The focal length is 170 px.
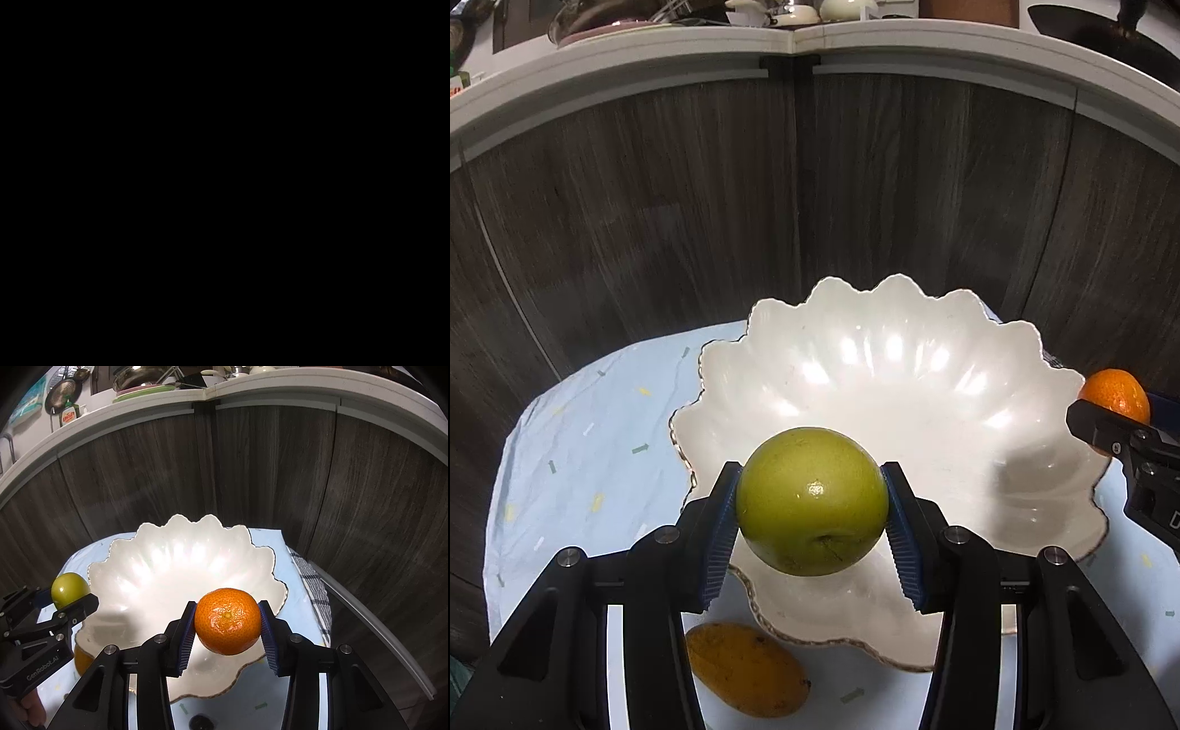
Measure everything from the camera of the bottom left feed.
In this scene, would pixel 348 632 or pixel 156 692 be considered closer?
pixel 156 692

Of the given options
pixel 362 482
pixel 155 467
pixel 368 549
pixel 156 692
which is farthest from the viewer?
pixel 155 467

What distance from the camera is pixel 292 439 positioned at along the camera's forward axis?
25.6 centimetres

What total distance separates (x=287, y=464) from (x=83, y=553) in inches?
20.43

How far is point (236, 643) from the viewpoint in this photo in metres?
0.083

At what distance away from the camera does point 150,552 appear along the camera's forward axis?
29.1cm

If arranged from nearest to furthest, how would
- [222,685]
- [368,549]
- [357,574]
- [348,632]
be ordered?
[222,685] < [368,549] < [357,574] < [348,632]

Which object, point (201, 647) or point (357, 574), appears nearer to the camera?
point (201, 647)

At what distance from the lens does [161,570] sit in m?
0.286

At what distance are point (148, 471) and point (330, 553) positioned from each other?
49.4 cm

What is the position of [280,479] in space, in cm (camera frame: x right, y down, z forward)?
(11.6, -14.5, 33.2)

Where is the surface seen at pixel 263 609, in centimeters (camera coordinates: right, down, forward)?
(2.4, 3.7, 9.8)

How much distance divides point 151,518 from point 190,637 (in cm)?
49.5

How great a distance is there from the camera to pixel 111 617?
206 millimetres

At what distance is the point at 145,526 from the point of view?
0.940ft

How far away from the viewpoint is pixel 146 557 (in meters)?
0.288

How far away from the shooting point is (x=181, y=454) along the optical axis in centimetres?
44.9

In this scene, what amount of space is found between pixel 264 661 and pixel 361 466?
30.0 centimetres

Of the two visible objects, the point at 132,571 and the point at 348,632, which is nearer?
the point at 132,571

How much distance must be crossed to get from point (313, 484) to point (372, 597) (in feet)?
0.786

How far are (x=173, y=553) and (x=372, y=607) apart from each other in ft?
1.299

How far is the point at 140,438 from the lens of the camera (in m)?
0.352

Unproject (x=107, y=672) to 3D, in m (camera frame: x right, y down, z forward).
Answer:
(-0.047, 0.049, 0.044)
